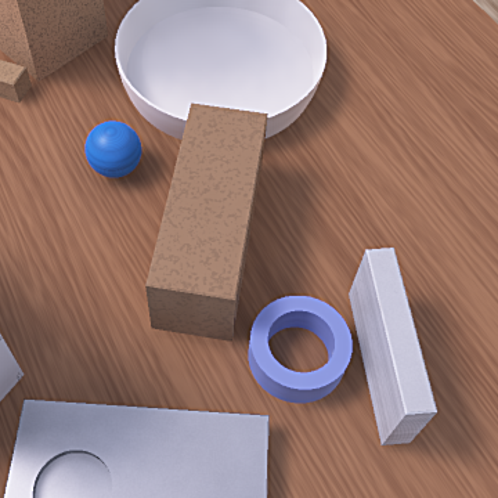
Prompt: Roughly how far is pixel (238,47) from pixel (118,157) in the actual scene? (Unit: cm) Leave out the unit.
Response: 13.0

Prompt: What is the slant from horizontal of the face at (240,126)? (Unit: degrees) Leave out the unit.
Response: 0

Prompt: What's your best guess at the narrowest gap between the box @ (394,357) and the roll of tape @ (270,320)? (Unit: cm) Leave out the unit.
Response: 0.8

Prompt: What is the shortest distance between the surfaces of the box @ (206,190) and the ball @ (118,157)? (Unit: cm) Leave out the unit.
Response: 2.6

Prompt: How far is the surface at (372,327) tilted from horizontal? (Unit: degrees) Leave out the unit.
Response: 90

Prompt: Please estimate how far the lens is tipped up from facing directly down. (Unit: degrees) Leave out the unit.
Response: 31

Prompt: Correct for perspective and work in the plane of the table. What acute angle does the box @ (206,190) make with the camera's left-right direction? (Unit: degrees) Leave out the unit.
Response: 82

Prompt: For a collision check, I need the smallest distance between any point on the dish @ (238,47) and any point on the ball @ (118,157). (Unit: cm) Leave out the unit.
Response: 1.8

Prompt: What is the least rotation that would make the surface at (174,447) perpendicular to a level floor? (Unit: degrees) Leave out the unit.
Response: 90

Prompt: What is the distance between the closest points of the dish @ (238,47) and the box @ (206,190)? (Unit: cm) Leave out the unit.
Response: 0.6

